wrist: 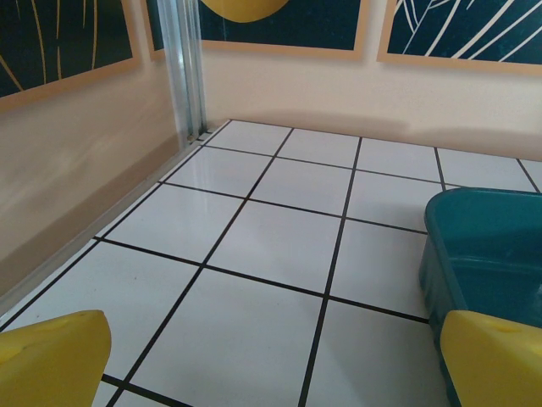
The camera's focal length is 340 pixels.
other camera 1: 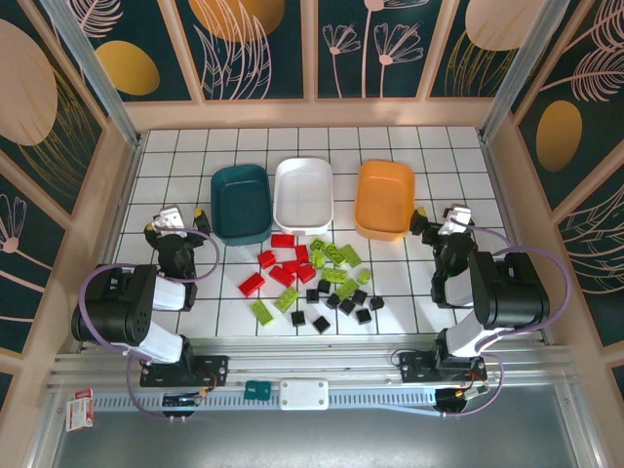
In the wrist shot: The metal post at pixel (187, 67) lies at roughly 0.48 m from the camera.
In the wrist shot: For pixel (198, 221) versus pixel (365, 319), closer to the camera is pixel (365, 319).
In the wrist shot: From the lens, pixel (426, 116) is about 0.44 m away.
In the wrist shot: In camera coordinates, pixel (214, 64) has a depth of 0.49 m.
